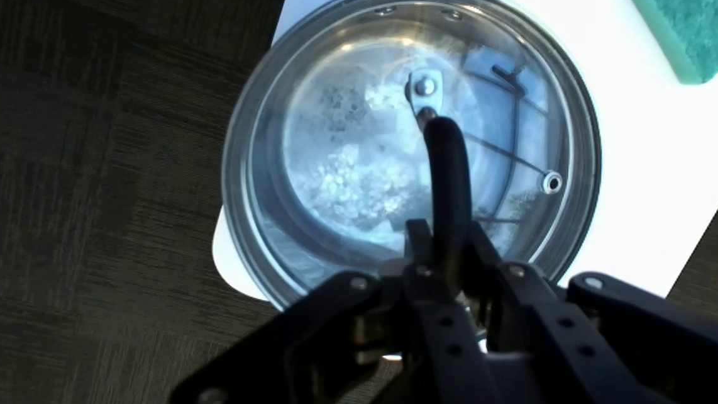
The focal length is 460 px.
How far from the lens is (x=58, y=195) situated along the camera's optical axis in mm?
886

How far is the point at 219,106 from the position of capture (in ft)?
2.889

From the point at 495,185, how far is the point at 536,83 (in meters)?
0.051

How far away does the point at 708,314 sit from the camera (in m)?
1.195

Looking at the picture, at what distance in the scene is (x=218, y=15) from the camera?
32.84 inches

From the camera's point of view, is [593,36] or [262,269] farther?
[593,36]

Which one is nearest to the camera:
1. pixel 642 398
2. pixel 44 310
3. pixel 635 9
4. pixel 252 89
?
pixel 642 398

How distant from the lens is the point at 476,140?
0.725 feet

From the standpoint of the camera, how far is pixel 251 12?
2.755ft

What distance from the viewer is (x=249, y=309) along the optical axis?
1011 millimetres

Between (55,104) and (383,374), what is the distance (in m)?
0.890

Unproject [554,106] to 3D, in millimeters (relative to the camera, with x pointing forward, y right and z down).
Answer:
(215, 91, -44)

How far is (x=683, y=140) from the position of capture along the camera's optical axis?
34.1 centimetres

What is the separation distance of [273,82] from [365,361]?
0.132 meters

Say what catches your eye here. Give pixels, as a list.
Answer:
- lid [354,155]

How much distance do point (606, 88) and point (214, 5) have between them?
28.36 inches

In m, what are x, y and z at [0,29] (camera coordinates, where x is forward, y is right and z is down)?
(0.801, -0.622, -0.299)
